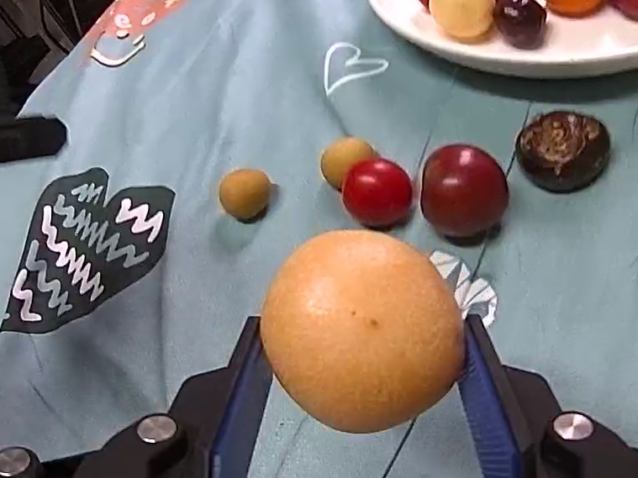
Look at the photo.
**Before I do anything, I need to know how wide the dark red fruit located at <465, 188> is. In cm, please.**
3.7

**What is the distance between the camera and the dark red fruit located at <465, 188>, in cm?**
20.7

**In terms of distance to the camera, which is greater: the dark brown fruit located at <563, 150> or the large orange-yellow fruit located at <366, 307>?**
dark brown fruit

